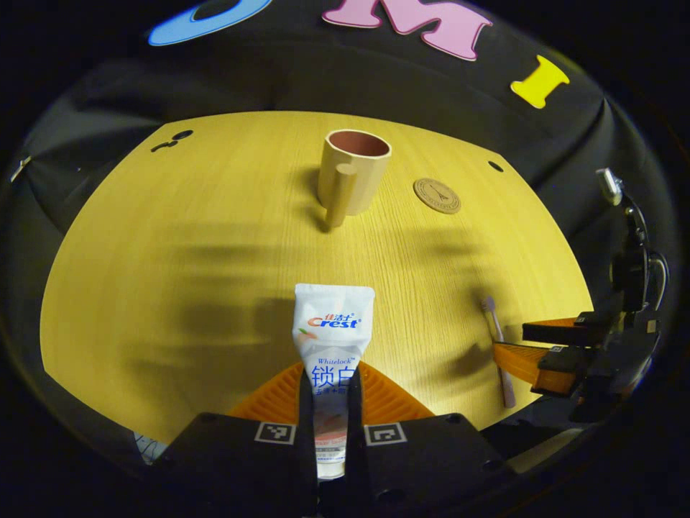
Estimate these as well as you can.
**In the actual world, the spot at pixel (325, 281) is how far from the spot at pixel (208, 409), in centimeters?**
21.1 centimeters

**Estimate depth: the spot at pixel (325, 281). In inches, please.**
10.2 inches

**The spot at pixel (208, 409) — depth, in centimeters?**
15.4 centimeters

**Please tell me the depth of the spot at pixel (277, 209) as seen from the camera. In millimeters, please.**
298 millimeters

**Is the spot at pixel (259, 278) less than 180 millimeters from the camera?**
nope

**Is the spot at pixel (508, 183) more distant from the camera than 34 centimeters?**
yep

